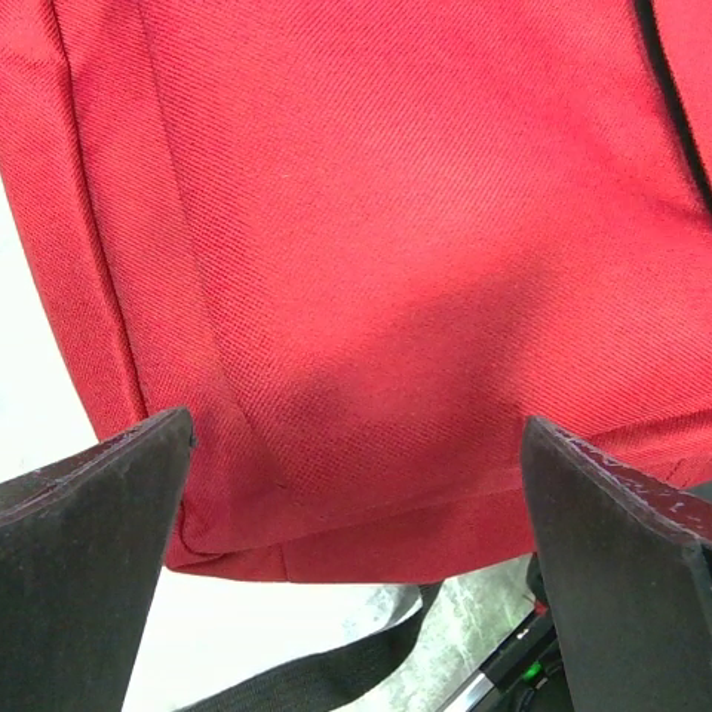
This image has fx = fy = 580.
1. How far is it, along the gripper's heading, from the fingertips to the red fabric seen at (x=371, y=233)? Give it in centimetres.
approx. 4.2 cm
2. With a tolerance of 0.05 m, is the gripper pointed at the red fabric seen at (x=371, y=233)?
yes
